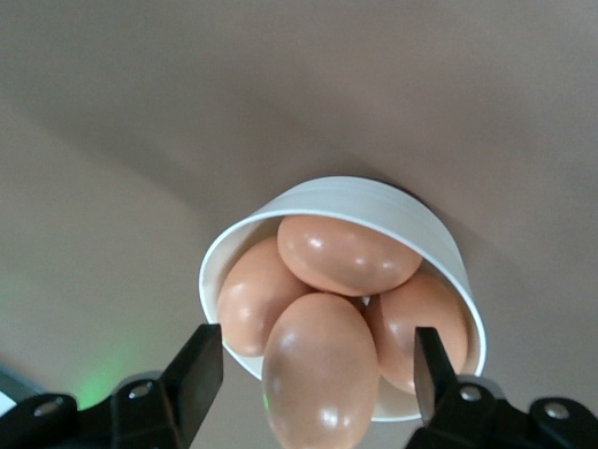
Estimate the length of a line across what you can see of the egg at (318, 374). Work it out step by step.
True span ≈ 4.1 cm
Endpoints: (262, 374), (378, 374)
Span in the image = 378 − 262 = 116 px
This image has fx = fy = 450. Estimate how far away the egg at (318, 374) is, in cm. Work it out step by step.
Distance = focal length × true span / span in the image = 450 × 4.1 / 116 = 15.9 cm
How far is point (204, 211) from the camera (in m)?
0.226
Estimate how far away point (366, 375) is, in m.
0.154
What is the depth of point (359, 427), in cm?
15.2
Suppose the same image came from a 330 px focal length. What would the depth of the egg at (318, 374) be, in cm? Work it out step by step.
Distance = focal length × true span / span in the image = 330 × 4.1 / 116 = 11.7 cm
